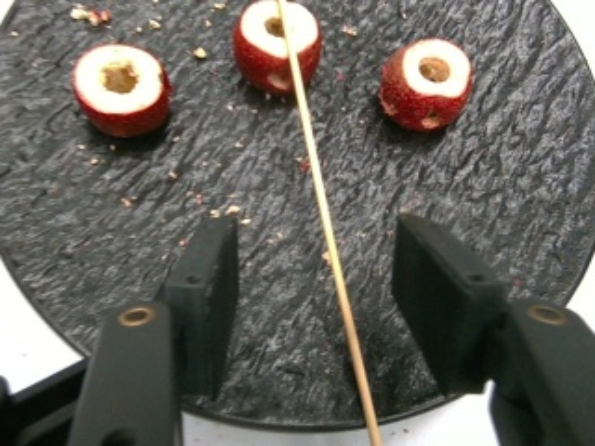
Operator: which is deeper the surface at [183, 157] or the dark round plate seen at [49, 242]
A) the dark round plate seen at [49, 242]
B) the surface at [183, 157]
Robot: B) the surface at [183, 157]
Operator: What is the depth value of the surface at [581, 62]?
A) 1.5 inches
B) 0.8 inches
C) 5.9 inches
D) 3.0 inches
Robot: C) 5.9 inches
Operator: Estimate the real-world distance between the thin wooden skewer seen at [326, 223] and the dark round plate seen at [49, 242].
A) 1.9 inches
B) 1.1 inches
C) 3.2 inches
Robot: C) 3.2 inches
